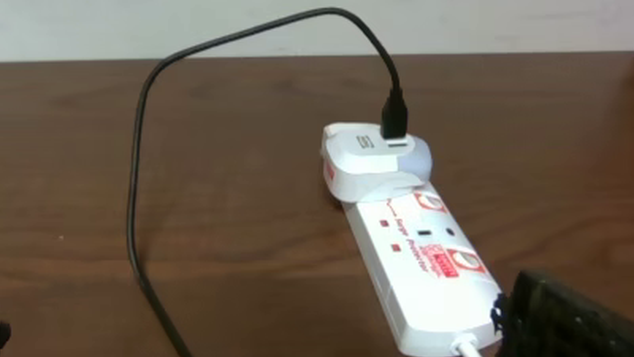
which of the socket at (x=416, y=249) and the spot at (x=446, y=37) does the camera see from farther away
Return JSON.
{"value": "spot at (x=446, y=37)"}

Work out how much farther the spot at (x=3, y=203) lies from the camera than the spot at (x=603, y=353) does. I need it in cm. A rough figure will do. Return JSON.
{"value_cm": 27}

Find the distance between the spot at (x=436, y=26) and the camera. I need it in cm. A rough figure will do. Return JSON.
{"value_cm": 63}

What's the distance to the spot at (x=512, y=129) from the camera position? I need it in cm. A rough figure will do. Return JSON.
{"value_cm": 50}

